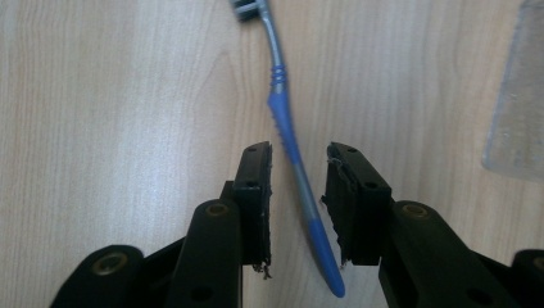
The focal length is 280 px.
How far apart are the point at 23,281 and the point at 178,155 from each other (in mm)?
106

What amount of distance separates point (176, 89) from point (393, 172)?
0.128 metres

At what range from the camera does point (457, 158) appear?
0.160 m

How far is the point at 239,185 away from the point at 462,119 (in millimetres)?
147

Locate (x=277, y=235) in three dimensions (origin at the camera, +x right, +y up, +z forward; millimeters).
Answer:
(3, -46, 156)

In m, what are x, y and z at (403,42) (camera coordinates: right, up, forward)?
(0.073, 0.061, 0.153)

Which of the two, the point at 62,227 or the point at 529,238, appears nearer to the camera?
the point at 62,227

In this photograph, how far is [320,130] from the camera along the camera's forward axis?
6.04 inches

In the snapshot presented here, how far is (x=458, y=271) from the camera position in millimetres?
52

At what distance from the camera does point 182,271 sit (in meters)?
0.052

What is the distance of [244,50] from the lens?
14.7 centimetres

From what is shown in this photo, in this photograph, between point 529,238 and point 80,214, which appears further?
point 529,238

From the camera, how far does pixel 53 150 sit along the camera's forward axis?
0.471ft

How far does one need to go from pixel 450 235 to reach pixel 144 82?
5.73 inches

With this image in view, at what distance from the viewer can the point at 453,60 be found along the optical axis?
15.6 centimetres

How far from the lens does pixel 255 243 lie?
0.078 meters

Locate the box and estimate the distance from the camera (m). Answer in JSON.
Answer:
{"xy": [517, 96], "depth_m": 0.155}
